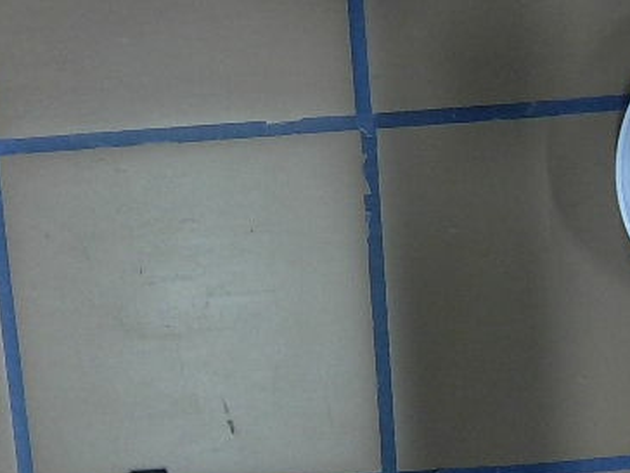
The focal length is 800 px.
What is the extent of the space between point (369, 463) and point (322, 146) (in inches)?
8.41

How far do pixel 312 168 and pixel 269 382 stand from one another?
0.471 feet

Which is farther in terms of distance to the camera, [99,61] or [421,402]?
[421,402]

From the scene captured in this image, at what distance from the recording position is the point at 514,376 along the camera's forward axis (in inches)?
20.87

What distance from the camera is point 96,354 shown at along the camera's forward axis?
0.536 meters

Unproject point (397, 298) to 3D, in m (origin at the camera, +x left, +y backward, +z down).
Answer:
(-0.054, -0.524, 0.040)

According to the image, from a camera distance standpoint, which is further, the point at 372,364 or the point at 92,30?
the point at 372,364

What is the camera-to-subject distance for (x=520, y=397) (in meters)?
0.532

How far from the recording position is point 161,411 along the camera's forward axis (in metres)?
0.541

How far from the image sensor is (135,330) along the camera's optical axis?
532mm

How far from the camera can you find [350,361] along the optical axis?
0.532m

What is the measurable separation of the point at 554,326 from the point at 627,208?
0.092 metres

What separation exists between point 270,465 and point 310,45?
0.277 m

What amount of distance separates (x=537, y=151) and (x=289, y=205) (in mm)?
162

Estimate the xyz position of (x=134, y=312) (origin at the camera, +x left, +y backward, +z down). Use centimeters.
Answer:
(11.7, -53.0, 4.9)

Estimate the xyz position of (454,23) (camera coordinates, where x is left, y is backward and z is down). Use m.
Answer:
(-0.087, -0.492, -0.133)

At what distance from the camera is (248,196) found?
1.689ft

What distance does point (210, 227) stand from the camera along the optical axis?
0.519 m

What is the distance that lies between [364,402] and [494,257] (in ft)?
0.422

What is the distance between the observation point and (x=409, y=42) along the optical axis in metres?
0.495
